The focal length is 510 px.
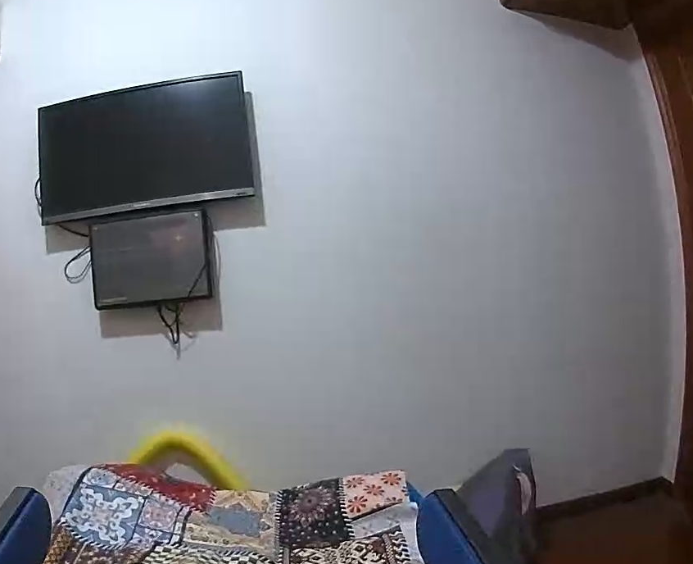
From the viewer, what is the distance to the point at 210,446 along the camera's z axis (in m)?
1.574

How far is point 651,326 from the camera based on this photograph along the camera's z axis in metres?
1.844

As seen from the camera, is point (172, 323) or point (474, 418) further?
point (474, 418)

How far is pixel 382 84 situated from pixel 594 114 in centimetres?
90.0

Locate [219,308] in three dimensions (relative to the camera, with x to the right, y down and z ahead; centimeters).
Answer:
(-40.7, 8.4, 160.0)

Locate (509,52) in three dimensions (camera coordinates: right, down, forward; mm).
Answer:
(682, -907, 1795)

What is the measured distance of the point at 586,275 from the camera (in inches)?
70.78

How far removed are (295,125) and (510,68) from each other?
0.890m

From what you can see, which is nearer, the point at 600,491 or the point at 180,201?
the point at 180,201

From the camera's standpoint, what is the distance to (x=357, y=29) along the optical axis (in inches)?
67.34

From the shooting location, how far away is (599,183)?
5.981ft

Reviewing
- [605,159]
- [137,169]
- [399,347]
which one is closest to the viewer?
[137,169]

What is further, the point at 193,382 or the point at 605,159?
the point at 605,159

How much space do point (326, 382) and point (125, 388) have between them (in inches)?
26.54

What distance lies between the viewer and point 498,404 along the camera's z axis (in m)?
1.730

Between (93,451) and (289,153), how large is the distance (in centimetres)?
122.3

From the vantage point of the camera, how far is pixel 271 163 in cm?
164.3

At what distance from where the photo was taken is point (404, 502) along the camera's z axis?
897 mm

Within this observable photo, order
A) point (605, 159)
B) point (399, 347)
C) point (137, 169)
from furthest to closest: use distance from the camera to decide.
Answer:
point (605, 159) > point (399, 347) > point (137, 169)

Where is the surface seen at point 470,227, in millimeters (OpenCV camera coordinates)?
(436, -196, 1732)

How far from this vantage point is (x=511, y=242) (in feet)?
5.752

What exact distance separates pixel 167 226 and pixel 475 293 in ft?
3.429

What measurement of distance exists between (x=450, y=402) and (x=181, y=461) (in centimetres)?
93.8
